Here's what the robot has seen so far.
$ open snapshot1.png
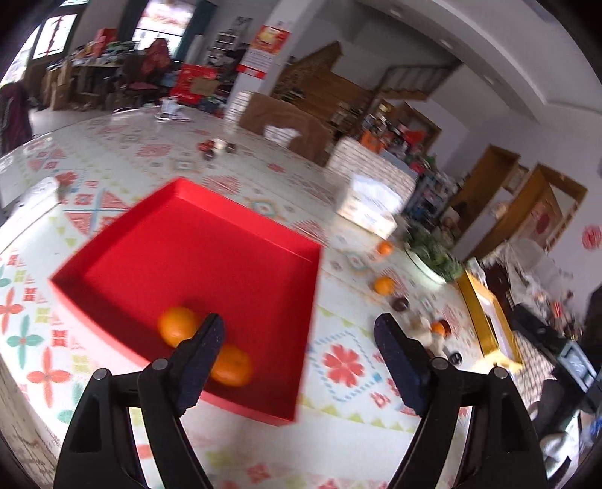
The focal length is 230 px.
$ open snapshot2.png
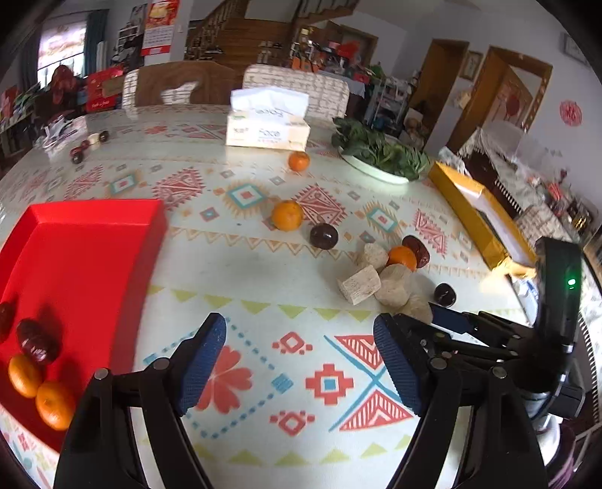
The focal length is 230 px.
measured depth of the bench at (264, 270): 207 mm
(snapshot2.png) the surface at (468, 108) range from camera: 1716 mm
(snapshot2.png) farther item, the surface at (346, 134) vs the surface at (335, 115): The surface at (335, 115)
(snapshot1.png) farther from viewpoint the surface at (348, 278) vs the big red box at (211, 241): The surface at (348, 278)
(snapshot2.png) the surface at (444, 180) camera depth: 427 mm
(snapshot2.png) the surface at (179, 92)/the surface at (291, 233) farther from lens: The surface at (179, 92)
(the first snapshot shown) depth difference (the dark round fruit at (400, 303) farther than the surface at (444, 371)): 277 mm
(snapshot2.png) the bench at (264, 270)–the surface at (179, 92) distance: 842 mm
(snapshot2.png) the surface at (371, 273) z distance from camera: 185 mm
